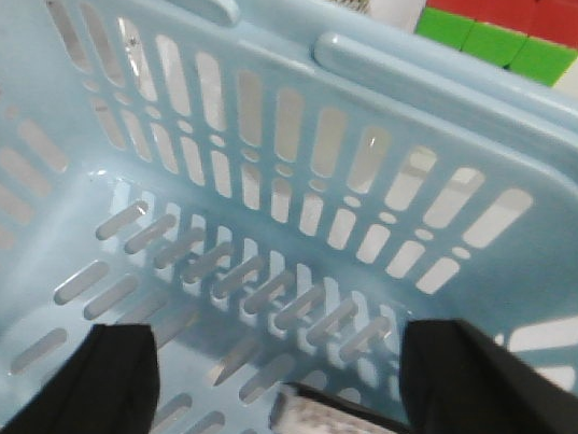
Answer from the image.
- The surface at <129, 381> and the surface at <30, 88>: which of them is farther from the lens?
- The surface at <30, 88>
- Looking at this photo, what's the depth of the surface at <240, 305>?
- 32.9cm
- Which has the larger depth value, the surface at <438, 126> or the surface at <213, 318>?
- The surface at <213, 318>
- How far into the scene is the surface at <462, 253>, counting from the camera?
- 25.7cm
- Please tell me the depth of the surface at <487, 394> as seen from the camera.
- 8.9cm
